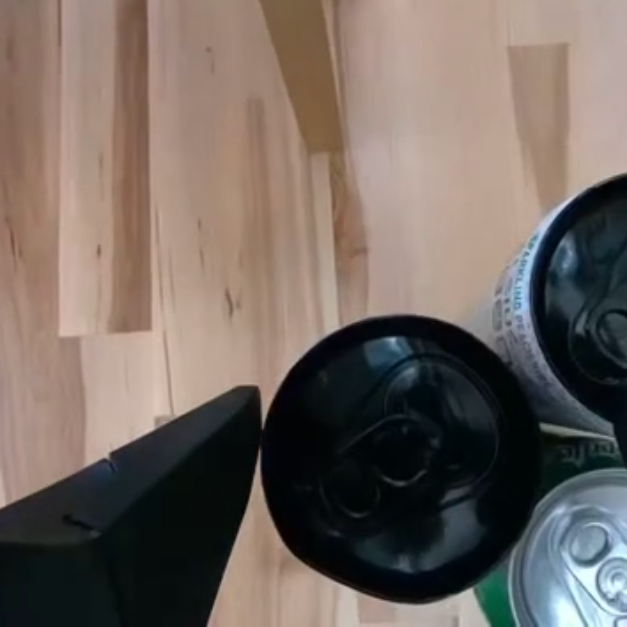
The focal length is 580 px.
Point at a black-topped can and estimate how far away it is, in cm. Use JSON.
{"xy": [401, 450], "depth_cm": 11.4}
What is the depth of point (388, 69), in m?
0.29
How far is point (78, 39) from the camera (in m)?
0.29
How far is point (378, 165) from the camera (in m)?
0.28
